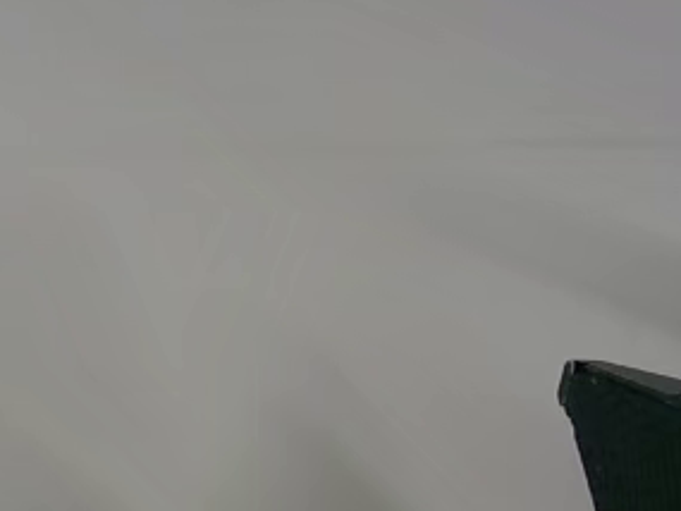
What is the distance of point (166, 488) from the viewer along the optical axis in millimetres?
150

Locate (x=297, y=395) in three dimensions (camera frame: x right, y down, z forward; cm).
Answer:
(-0.8, 2.5, 17.2)

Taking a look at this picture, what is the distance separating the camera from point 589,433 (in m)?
0.103

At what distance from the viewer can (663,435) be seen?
0.088 metres

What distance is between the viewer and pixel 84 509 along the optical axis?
0.142 meters

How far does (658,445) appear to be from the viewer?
8.9 centimetres

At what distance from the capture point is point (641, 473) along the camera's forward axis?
0.299 feet

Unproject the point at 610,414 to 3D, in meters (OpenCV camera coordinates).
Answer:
(0.027, 0.016, 0.098)

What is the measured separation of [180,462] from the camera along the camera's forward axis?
0.508ft

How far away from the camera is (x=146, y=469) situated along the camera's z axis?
0.152m

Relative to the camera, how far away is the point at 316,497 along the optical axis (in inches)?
5.96
